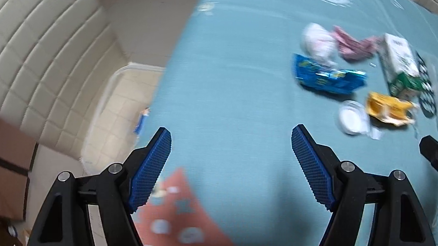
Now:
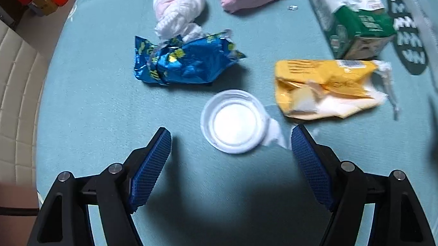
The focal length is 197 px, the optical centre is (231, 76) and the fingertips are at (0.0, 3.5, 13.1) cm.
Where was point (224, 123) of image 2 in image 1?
[346, 118]
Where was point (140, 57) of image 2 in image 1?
[299, 68]
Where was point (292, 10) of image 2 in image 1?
[373, 66]
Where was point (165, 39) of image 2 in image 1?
[323, 63]
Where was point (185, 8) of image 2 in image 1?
[333, 49]
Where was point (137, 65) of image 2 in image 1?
[297, 72]
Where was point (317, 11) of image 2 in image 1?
[385, 69]
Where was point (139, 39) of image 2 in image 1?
[300, 56]
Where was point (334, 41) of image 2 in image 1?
[392, 87]
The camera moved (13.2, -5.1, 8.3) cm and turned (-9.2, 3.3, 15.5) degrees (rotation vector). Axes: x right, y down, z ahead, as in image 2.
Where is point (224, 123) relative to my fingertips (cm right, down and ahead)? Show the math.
Same point in image 1: (346, 118)
Lens distortion: too large to triangulate
Estimated depth ≈ 12.8 cm
Right of the camera = (x - centre x) * depth / focal length = (224 - 231) * 12.8 / 197 = -0.5 cm
Down from the camera = (y - centre y) * depth / focal length = (123 - 76) * 12.8 / 197 = 3.1 cm
From the fingertips = (right, down, depth) - fingertips = (-0.5, 3.1, 12.8) - (0.0, 3.5, 13.1) = (-0.5, -0.4, -0.3) cm
Between the fingers? yes
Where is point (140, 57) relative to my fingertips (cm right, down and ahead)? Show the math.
Same point in image 1: (299, 68)
Lens distortion: too large to triangulate
Estimated depth ≈ 13.9 cm
Right of the camera ≈ -7.0 cm
Down from the camera ≈ -1.5 cm
From the fingertips = (right, down, depth) - fingertips = (-7.0, -1.5, 13.9) - (0.0, 3.5, 13.1) = (-7.0, -5.0, 0.8) cm
Between the fingers? no
